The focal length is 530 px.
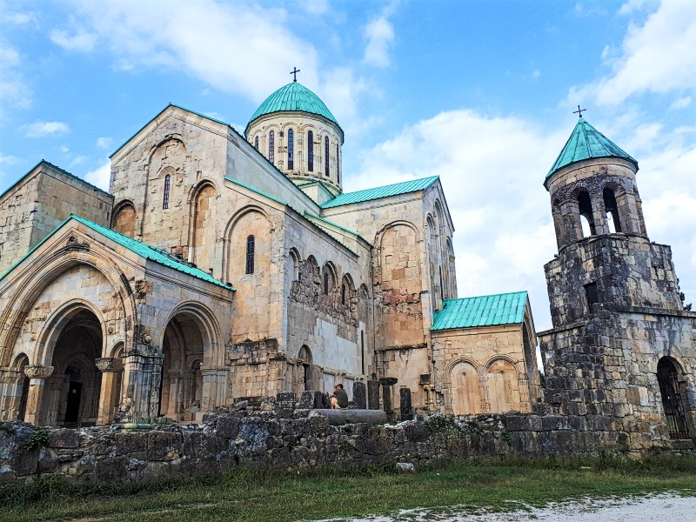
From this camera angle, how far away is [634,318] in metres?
14.0

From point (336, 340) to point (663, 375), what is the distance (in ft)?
35.2

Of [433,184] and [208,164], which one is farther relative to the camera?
[433,184]

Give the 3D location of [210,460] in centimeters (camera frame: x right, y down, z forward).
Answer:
(-217, 314, 840)

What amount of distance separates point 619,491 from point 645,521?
247 centimetres

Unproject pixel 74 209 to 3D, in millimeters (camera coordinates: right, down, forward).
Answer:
(-9869, -1867, 19250)

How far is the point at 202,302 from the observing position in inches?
637

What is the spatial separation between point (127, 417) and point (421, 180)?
1827cm

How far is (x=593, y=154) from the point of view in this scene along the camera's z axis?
16.6 metres

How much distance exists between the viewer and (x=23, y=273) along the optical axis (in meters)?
15.4

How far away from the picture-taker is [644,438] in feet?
42.5

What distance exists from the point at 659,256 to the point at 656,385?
3.79 meters

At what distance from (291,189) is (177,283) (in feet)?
34.2

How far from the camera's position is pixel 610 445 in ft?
40.7

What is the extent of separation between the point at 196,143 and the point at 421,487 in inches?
617

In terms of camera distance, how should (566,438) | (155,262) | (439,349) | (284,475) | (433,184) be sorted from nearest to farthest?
(284,475) < (566,438) < (155,262) < (439,349) < (433,184)

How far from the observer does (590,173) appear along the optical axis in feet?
54.2

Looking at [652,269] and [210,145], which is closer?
[652,269]

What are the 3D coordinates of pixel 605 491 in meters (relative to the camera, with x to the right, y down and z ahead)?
(3.91, 3.50, 8.12)

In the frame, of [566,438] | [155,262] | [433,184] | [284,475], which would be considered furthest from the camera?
[433,184]

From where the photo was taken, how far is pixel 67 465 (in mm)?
7402

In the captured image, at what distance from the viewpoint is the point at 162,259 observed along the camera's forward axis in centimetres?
1525

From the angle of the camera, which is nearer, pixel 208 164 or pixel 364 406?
pixel 364 406
